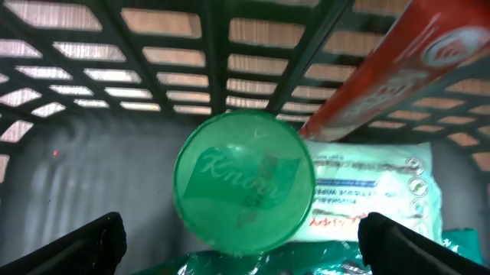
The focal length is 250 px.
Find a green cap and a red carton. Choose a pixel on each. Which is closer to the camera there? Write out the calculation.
Green cap: at (243, 174), depth ≈ 11.1 cm
Red carton: at (438, 35), depth ≈ 6.8 cm
Comparison: 6.8 < 11.1
Answer: red carton
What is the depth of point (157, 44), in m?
0.10
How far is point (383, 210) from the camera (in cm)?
17.4
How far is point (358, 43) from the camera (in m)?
0.09
